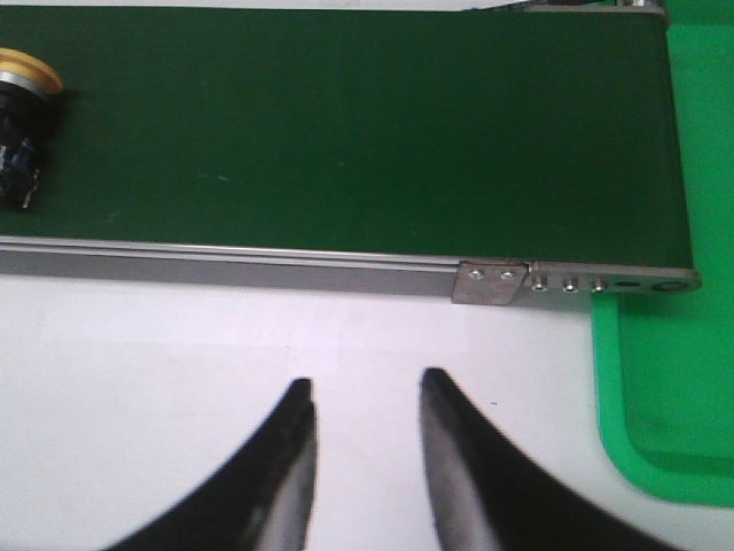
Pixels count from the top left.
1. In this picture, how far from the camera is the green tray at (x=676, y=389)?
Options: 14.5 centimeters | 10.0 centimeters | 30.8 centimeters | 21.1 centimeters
30.8 centimeters
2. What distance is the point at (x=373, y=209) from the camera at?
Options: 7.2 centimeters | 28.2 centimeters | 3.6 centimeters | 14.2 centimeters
28.2 centimeters
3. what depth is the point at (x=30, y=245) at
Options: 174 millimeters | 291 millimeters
291 millimeters
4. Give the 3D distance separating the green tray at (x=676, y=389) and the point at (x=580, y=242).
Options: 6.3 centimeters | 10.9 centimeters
10.9 centimeters
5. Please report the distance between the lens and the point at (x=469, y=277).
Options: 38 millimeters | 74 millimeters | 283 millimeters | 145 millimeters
283 millimeters
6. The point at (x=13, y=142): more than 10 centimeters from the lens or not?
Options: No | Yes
Yes
